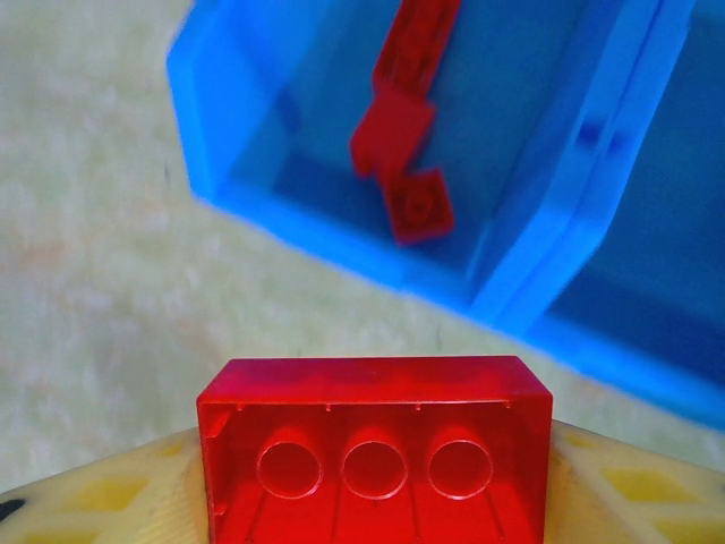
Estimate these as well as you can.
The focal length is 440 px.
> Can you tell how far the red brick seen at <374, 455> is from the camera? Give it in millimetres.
81
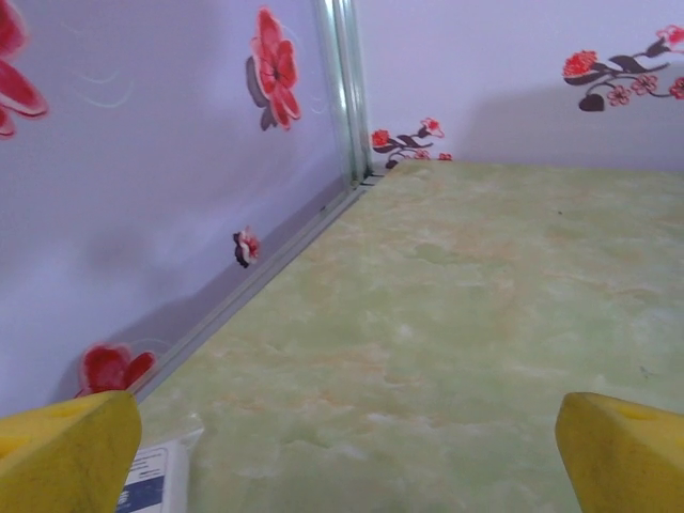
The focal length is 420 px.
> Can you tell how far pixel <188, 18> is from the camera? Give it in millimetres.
346
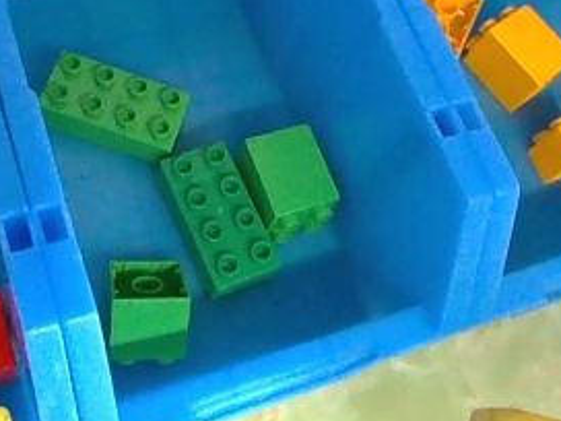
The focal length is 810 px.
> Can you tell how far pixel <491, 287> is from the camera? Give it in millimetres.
320
